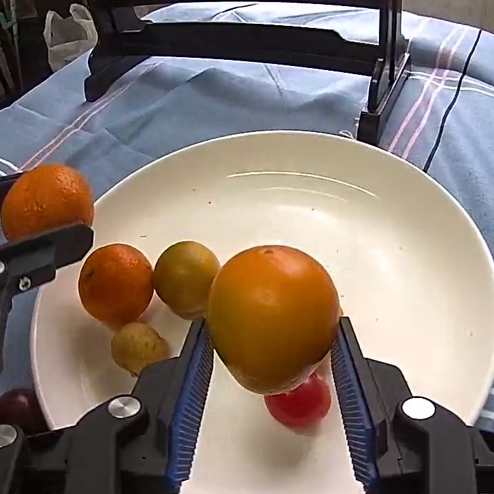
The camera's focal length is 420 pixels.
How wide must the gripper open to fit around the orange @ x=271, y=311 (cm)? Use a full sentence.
A gripper closing on the orange @ x=271, y=311 needs an opening of about 3.7 centimetres.

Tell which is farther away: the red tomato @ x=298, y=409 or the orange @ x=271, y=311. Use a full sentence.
Seen from the camera, of the red tomato @ x=298, y=409 and the orange @ x=271, y=311 the further one is the red tomato.

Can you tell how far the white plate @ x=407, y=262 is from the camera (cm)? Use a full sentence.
Measured from the camera, the white plate @ x=407, y=262 is 24.0 centimetres away.

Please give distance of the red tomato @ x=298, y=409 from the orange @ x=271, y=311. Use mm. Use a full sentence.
The Euclidean distance from the red tomato @ x=298, y=409 to the orange @ x=271, y=311 measures 91 millimetres.

